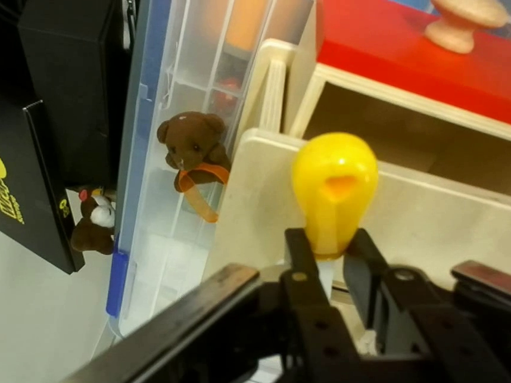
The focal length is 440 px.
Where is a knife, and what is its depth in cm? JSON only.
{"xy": [334, 167], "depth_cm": 14.0}
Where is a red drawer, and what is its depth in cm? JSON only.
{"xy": [444, 71], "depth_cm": 16.0}
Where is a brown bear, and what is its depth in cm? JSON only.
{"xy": [193, 142], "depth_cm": 27.0}
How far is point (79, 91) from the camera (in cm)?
35.8
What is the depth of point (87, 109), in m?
0.38
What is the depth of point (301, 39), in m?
0.23
